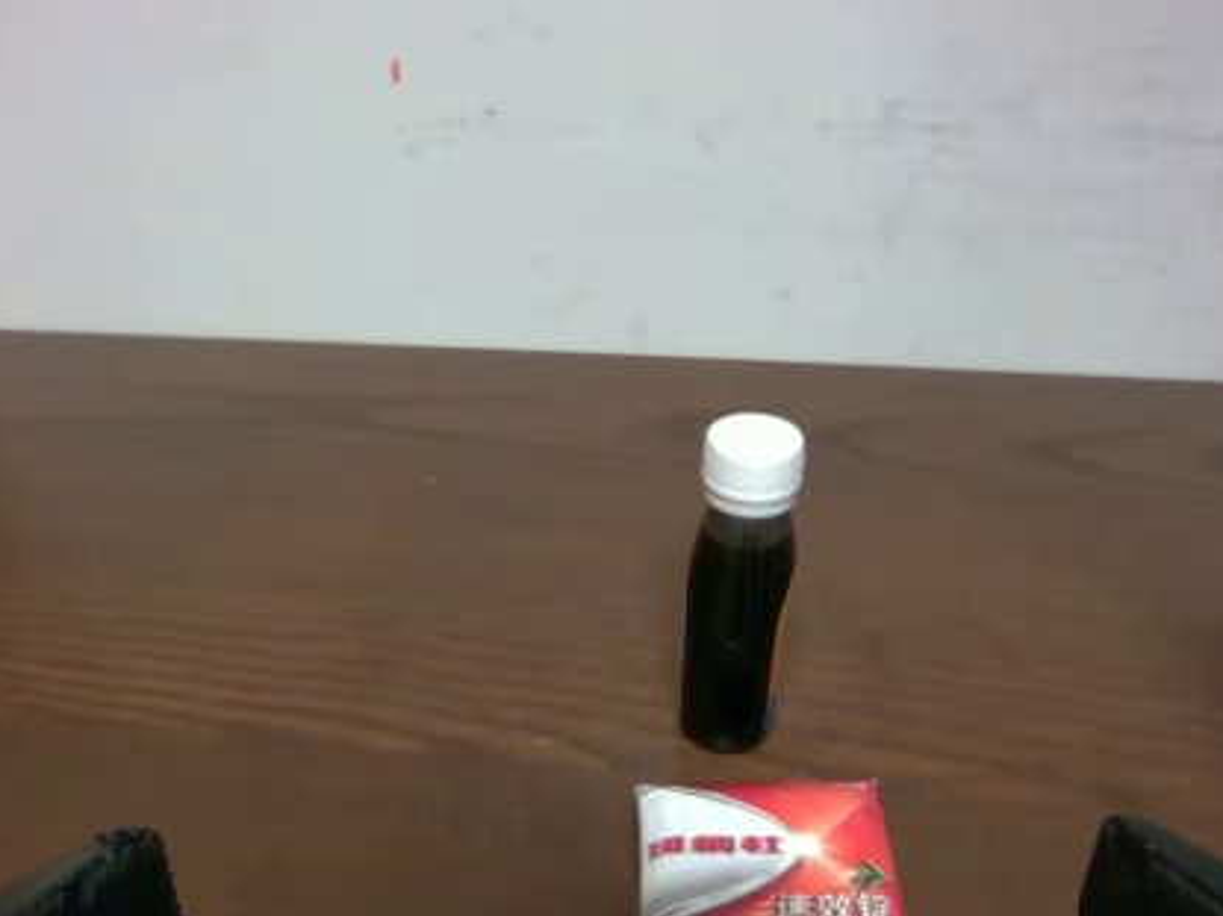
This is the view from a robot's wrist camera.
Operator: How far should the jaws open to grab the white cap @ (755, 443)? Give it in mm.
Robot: 29 millimeters
